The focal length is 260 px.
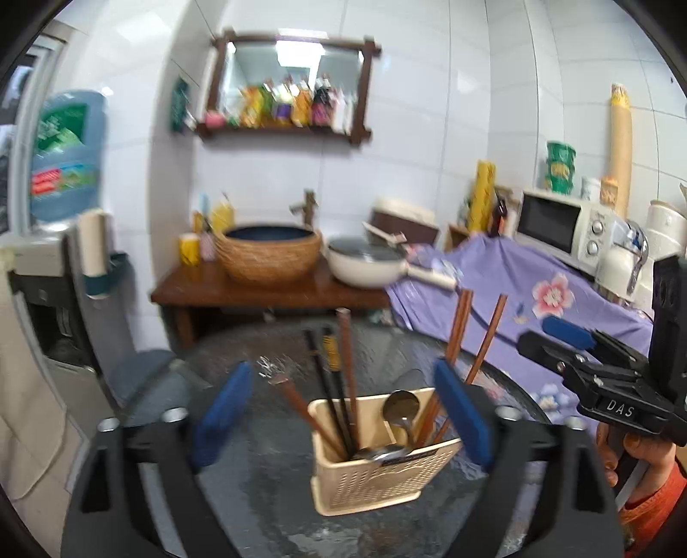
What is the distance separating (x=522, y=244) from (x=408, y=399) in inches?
40.40

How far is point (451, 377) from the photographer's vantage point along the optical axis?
0.101m

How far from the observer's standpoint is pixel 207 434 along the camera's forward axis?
2.71 inches

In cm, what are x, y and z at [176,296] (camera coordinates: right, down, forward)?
(-51.5, 2.5, 69.9)

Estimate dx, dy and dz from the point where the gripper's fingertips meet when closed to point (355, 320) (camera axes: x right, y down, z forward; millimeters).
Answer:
(33, 49, 558)

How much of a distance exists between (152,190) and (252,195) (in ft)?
1.581

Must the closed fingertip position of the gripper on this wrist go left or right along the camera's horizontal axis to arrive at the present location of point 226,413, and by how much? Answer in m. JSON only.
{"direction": "left", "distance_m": 0.043}

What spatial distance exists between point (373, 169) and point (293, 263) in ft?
2.110

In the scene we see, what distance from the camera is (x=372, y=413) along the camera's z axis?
241 millimetres

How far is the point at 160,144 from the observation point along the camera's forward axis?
617 mm

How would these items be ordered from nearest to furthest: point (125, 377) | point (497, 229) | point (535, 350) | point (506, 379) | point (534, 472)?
point (535, 350) → point (534, 472) → point (506, 379) → point (125, 377) → point (497, 229)

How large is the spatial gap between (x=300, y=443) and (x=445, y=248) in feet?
4.197

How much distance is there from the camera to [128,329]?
2.462 ft

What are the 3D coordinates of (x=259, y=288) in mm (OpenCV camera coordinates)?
(-265, -2, 803)

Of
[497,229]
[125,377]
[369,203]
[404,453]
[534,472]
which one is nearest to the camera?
[404,453]

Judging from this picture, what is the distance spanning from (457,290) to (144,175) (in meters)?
1.084

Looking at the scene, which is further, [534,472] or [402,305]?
[402,305]

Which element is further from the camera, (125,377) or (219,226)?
(219,226)

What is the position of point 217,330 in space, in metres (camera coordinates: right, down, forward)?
(-0.519, 0.173, 0.988)

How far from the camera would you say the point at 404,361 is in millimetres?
543

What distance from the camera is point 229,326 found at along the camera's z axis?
1.039 m

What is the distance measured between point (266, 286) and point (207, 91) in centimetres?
92.6

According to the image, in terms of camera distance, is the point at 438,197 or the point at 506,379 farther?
the point at 438,197

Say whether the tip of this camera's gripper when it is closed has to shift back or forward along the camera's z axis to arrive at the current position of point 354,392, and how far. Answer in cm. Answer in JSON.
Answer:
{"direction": "forward", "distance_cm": 9.3}

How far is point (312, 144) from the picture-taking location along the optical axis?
102.3cm

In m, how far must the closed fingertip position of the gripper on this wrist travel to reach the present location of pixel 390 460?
0.115

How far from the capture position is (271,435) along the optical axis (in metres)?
0.337
